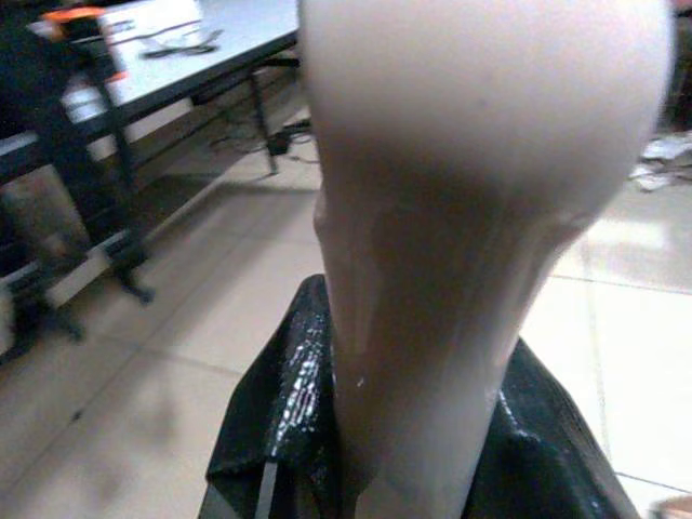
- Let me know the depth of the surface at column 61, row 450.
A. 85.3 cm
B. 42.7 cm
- A
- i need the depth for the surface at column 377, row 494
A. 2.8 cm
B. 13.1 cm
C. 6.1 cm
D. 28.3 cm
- C
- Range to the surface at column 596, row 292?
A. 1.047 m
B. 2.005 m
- A
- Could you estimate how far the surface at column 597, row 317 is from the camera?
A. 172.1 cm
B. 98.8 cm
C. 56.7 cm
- B
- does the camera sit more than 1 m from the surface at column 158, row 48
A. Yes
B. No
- B
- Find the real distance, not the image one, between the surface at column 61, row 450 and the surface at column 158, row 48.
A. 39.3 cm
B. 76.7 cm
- B
